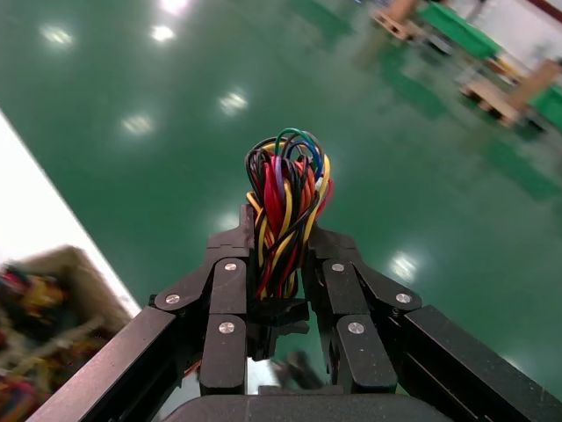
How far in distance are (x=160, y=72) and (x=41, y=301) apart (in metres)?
2.33

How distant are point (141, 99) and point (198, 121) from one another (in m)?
0.35

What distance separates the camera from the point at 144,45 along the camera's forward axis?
8.314ft

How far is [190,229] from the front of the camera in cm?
179.5

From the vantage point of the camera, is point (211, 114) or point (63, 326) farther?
point (211, 114)

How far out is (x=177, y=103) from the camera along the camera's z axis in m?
2.33

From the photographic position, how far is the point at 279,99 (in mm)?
2944

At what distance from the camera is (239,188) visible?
212.9 cm

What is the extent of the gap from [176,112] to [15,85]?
0.83 m

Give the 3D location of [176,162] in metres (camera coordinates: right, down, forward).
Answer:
(-0.562, -0.262, 2.024)

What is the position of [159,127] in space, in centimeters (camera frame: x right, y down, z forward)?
(-68.7, -46.7, 211.3)

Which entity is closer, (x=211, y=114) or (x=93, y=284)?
(x=93, y=284)

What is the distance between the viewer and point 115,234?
5.204 feet

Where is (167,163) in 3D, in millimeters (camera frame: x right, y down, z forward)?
(-602, -247, 1980)

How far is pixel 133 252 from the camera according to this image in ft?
5.17

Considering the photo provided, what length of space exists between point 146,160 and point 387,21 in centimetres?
504.1

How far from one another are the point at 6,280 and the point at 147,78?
222.1cm

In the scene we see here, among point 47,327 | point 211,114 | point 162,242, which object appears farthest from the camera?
point 211,114

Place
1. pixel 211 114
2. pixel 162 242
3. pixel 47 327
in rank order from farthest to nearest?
pixel 211 114
pixel 162 242
pixel 47 327

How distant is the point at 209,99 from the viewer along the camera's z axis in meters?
2.51

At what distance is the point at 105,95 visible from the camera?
206.8 centimetres

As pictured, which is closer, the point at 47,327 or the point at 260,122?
the point at 47,327

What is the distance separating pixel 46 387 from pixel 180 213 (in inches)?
58.63
